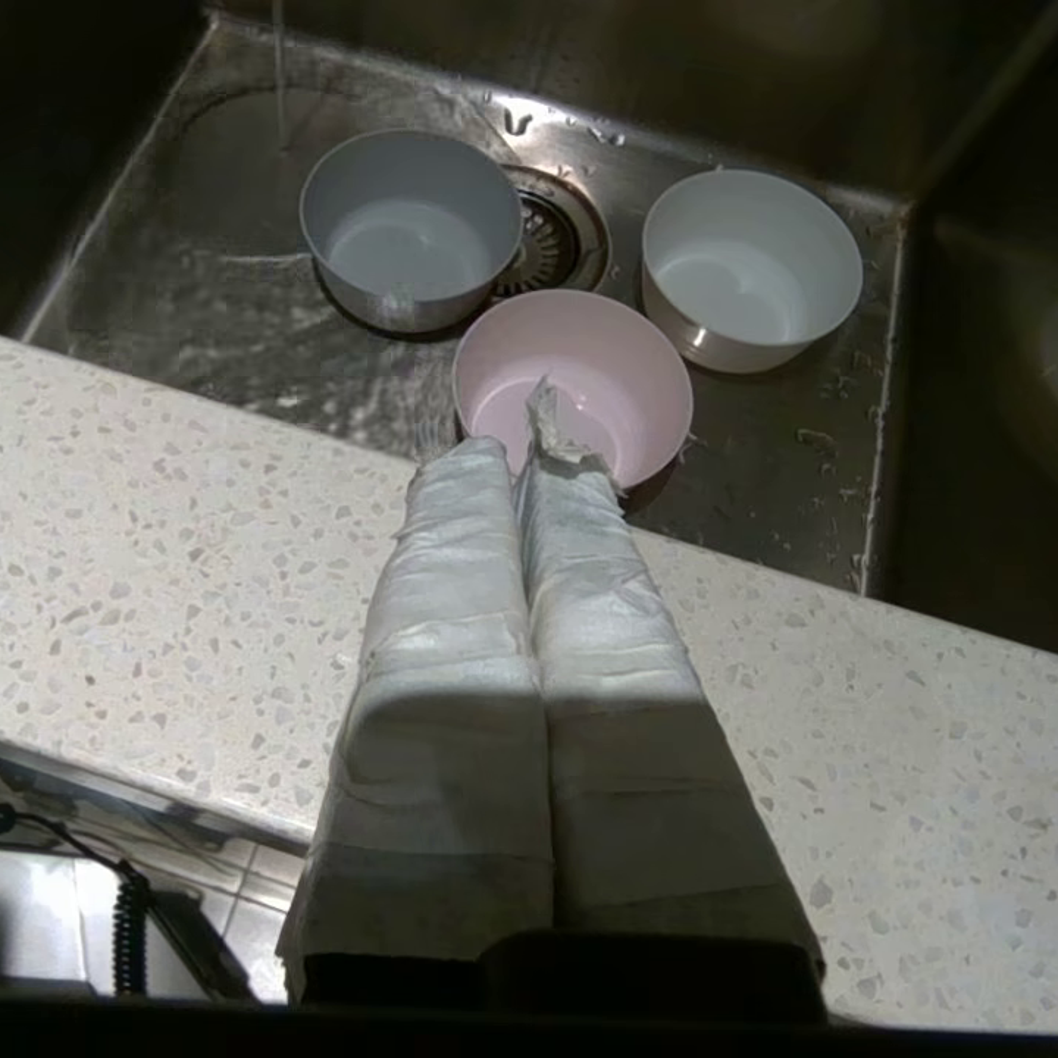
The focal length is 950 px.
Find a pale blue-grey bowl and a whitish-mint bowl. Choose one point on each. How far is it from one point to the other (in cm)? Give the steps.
Pale blue-grey bowl: at (412, 225), depth: about 57.0 cm
Whitish-mint bowl: at (750, 266), depth: about 56.8 cm
Offset across the image: about 20.5 cm
Depth offset = 57.0 - 56.8 = 0.2 cm
Straight-line distance = sqrt(offset across the image^2 + depth offset^2) = sqrt(20.5^2 + 0.2^2) = 20.5 cm
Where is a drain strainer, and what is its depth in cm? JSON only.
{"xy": [554, 241], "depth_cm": 58.1}
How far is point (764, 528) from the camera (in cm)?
50.1
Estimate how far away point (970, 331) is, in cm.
48.1
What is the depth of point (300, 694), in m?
0.21
